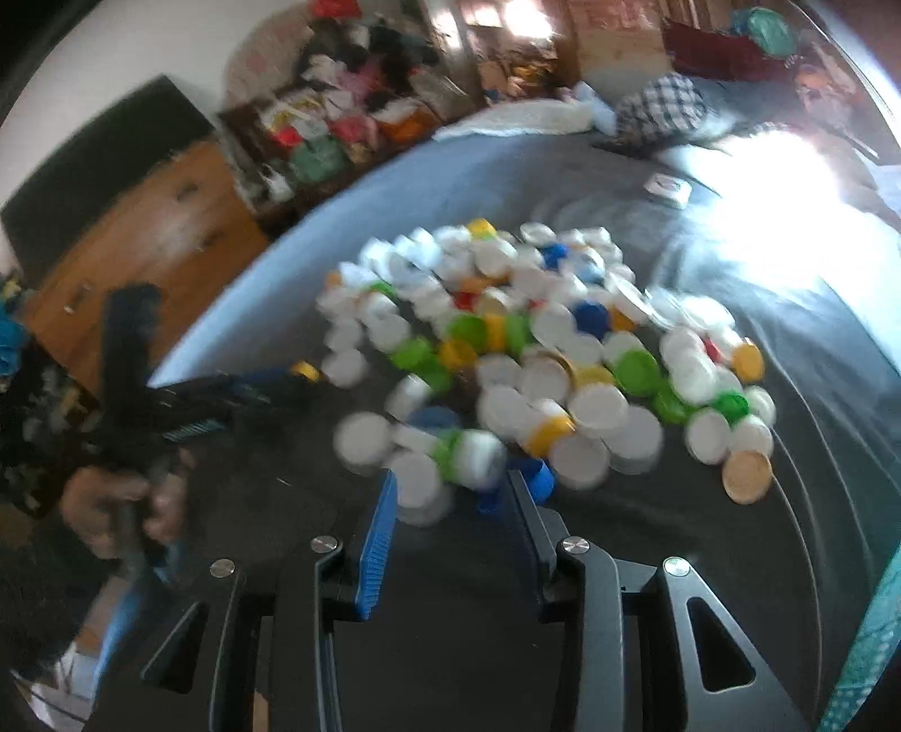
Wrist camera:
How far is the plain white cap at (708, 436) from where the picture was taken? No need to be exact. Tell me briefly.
About 0.16 metres.
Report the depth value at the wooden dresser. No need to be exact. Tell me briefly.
Approximately 0.74 metres.
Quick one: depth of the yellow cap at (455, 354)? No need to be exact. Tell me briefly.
Its depth is about 0.23 metres.
